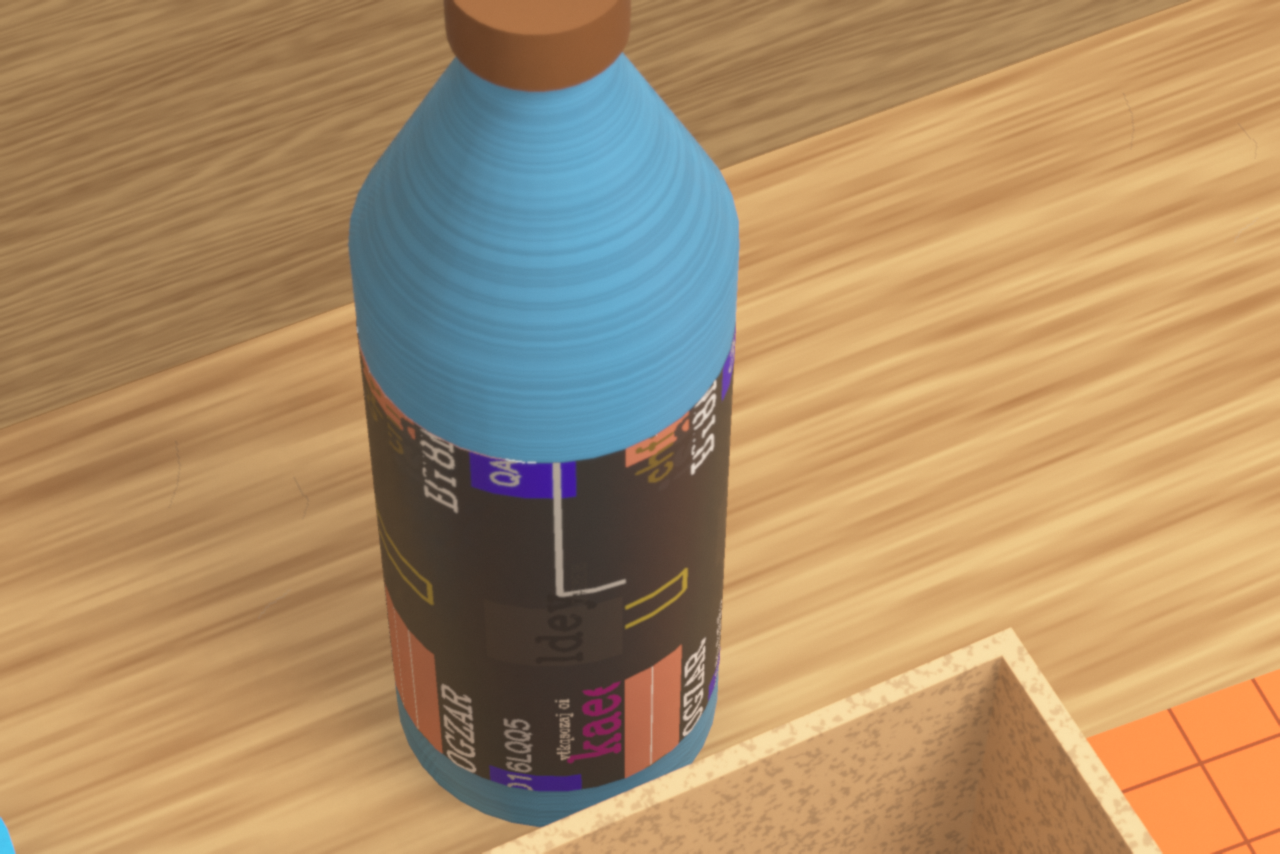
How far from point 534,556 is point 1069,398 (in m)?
0.190

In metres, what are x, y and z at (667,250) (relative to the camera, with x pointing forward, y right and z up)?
(0.526, 0.005, 0.030)

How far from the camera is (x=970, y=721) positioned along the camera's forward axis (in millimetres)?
545

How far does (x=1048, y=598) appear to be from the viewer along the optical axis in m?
0.683

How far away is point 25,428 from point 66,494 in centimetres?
2.1

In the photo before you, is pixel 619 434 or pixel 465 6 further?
pixel 619 434

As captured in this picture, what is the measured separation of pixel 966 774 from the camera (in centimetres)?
56.0

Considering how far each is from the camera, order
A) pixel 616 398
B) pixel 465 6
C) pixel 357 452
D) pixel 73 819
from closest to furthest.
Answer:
pixel 465 6, pixel 616 398, pixel 73 819, pixel 357 452

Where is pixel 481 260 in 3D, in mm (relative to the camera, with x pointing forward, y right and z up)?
(519, -26, 28)

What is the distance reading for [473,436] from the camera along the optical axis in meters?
0.542

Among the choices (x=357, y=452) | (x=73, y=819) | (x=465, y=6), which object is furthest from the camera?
(x=357, y=452)

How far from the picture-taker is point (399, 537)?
1.930ft

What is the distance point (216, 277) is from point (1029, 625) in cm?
121.9

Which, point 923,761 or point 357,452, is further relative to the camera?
point 357,452

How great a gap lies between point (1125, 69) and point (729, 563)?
179 millimetres

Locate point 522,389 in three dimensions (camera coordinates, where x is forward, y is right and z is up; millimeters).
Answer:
(528, -20, 6)

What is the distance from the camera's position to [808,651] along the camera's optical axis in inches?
26.54

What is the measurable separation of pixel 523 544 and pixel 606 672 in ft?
0.158

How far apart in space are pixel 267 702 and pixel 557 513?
133 mm

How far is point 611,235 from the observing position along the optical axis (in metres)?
0.518

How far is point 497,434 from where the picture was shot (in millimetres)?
540

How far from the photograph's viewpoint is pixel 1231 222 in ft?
2.450

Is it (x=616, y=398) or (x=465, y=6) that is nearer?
(x=465, y=6)
